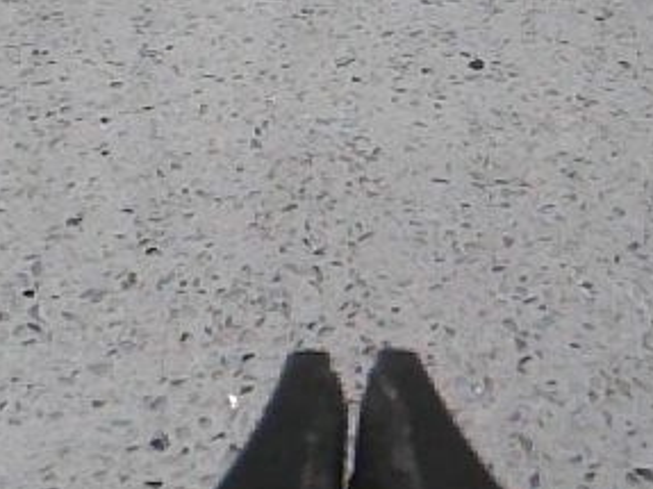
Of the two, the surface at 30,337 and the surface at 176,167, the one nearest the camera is the surface at 30,337.
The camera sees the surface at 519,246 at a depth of 21 centimeters.
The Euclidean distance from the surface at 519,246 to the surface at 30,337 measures 9 centimeters.
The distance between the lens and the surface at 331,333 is 19 centimeters.
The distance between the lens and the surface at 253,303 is 20 centimeters.
